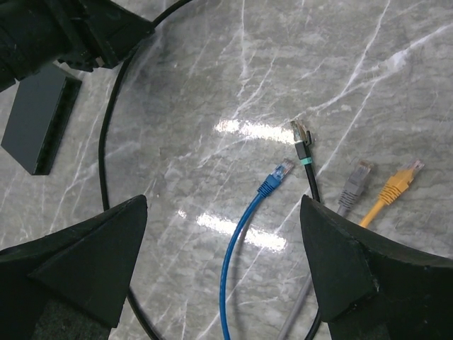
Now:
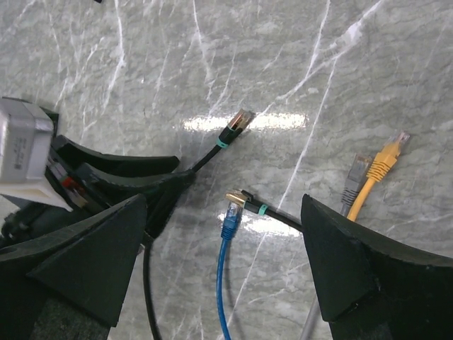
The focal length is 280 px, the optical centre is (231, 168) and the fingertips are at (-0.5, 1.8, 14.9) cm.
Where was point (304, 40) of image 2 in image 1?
[347, 57]
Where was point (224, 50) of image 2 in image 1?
[264, 52]
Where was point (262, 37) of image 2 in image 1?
[306, 46]
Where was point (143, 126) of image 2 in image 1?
[166, 110]
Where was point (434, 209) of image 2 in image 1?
[444, 245]
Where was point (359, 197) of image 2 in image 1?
[367, 215]
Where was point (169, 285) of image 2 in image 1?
[160, 272]
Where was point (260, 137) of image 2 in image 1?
[283, 143]
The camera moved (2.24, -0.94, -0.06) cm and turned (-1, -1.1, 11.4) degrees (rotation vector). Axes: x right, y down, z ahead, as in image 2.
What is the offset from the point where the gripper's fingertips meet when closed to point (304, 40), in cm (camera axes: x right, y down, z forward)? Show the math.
In image 1: (347, 57)
Lens distortion: small
Corrected for the turn = (347, 57) rotated by (1, 1.1, -11.4) degrees = (329, 29)
Parallax in x = 329 - 304 = 25 px
Pixels from centre = 329 - 231 = 98 px
Depth = (focal length * move right - pixels from centre * move ahead) / parallax = (280 * 2.24 - 98 * (-0.06)) / 25 = (627.2 - (-5.88)) / 25 = 633.08 / 25 = 25.3 cm
Right of the camera: about 6.7 cm
Down from the camera: about -11.7 cm
From the fingertips = (right, down, depth) - fingertips = (6.7, -11.7, 25.3) - (-0.5, 1.8, 14.9) = (7.2, -13.5, 10.4) cm
Would closing now pinch that exact spot? no
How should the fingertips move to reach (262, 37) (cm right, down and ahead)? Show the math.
In image 1: (306, 46)
Lens distortion: small
Corrected for the turn = (306, 46) rotated by (1, 1.1, -11.4) degrees = (286, 26)
Parallax in x = 286 - 262 = 24 px
Pixels from centre = 286 - 231 = 55 px
Depth = (focal length * move right - pixels from centre * move ahead) / parallax = (280 * 2.24 - 55 * (-0.06)) / 24 = (627.2 - (-3.3)) / 24 = 630.5 / 24 = 26.3 cm
Right of the camera: about 3.0 cm
Down from the camera: about -12.4 cm
From the fingertips = (right, down, depth) - fingertips = (3.0, -12.4, 26.3) - (-0.5, 1.8, 14.9) = (3.5, -14.2, 11.4) cm
Would closing now pinch that exact spot? no
